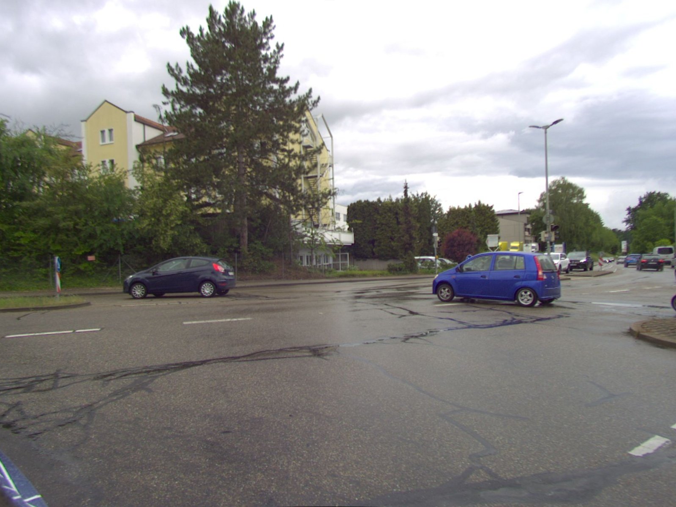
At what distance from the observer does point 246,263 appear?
15318 millimetres

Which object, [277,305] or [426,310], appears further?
[277,305]

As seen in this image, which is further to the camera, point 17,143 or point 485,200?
point 485,200

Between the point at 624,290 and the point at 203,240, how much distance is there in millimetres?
22693

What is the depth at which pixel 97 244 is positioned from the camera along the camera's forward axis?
21.2 meters

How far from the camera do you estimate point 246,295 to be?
1324cm

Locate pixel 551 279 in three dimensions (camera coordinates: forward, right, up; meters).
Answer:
(10.37, 5.23, -0.60)

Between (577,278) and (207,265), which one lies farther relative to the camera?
(207,265)

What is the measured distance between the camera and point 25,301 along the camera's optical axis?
10.9m

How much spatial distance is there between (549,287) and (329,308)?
548 cm

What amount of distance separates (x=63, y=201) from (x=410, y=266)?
23.0 m

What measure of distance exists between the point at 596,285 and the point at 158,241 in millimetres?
19568

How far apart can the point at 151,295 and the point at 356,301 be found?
21.9ft

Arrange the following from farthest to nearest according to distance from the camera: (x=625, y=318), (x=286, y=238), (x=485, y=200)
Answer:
(x=485, y=200), (x=286, y=238), (x=625, y=318)

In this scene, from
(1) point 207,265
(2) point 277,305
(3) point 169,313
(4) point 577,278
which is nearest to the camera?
(3) point 169,313

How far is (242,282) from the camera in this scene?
14.8 meters

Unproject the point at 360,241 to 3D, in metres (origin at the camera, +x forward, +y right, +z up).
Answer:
(53.86, 2.81, 1.56)

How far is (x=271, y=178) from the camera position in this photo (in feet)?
72.2

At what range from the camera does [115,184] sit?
2094cm

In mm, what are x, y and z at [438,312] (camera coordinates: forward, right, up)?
(8756, 2083, -1181)

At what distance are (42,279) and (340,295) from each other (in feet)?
53.7

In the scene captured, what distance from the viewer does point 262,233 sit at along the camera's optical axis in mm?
28428

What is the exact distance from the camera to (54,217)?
1975 cm
